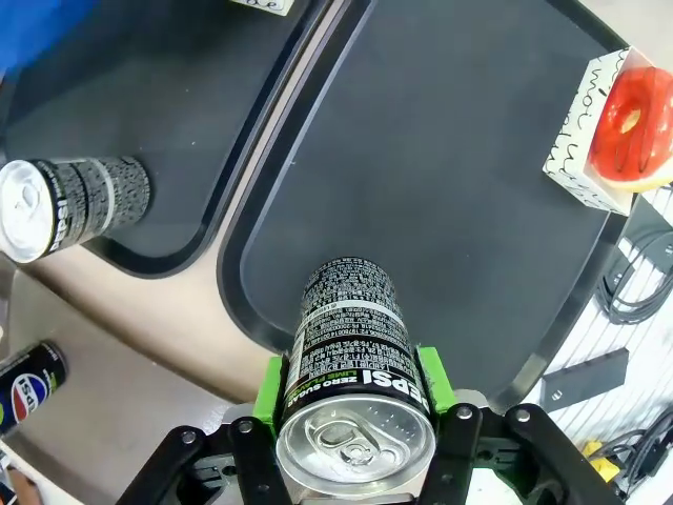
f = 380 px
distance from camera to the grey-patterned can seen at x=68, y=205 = 14.9 cm
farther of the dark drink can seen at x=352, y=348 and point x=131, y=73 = Point x=131, y=73
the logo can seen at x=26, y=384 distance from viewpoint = 23.1 cm
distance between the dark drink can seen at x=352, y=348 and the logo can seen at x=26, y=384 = 29.8 cm
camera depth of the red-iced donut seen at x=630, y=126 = 17.1 cm
